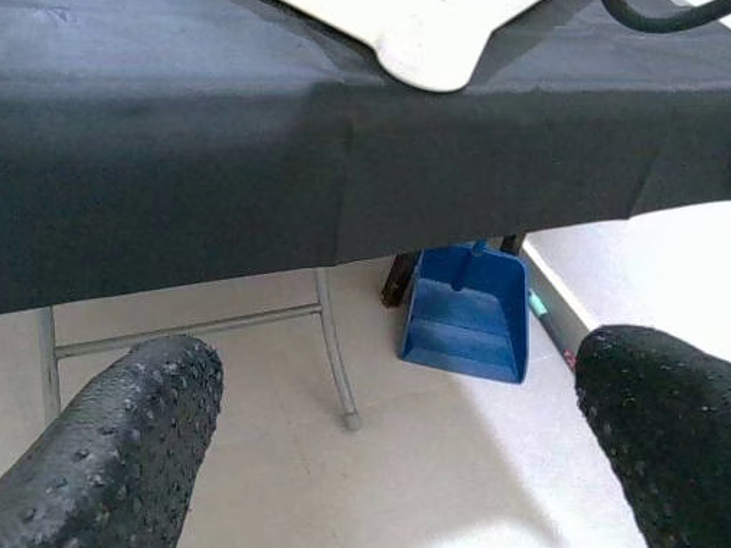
the spot at pixel (395, 36) z-depth = 32 cm.
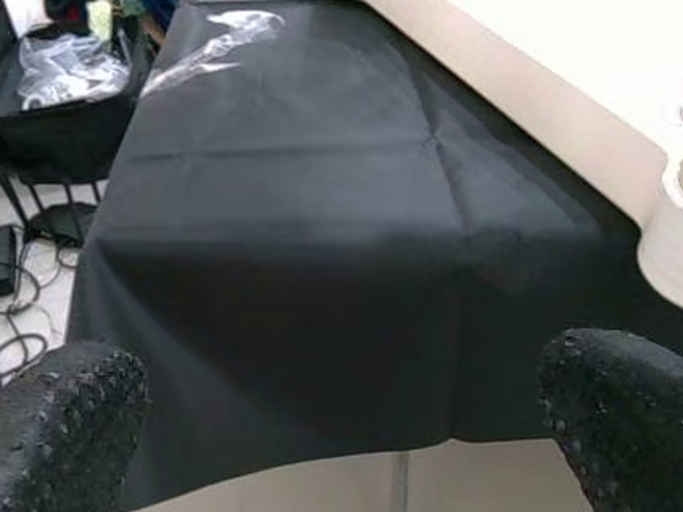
the spot at pixel (382, 61) z-depth = 41 cm.
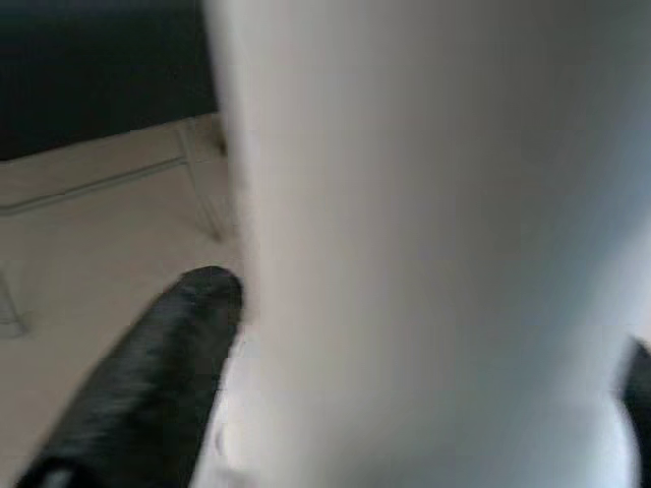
the spot at pixel (176, 301) z-depth = 7 cm.
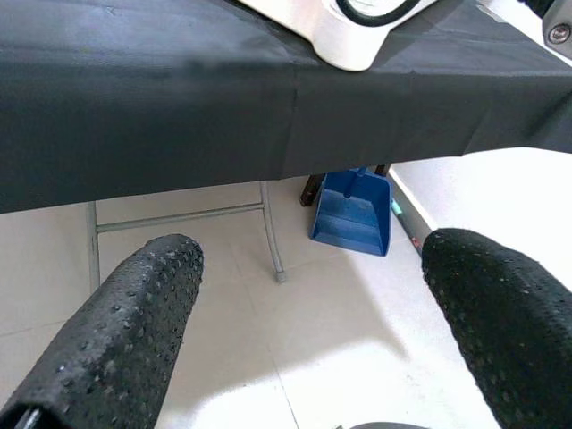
the spot at pixel (544, 146) z-depth = 53 cm.
